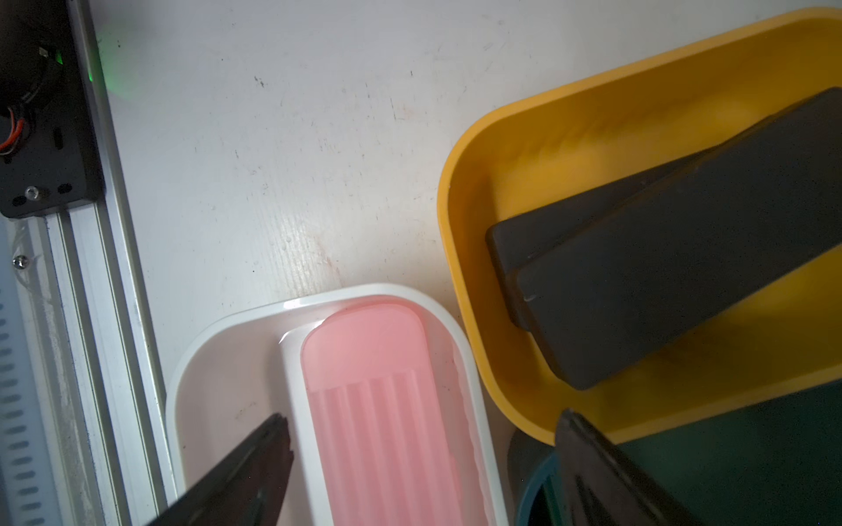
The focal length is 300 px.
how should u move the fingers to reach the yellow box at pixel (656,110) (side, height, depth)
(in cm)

15.5 centimetres right; 8.4 centimetres up; 15.7 centimetres forward

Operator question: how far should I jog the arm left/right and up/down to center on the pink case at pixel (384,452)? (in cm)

2.5 centimetres left; 10.0 centimetres down

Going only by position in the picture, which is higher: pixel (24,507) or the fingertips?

the fingertips

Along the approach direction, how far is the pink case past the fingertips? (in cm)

5.6 centimetres

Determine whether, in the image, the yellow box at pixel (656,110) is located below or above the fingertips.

above

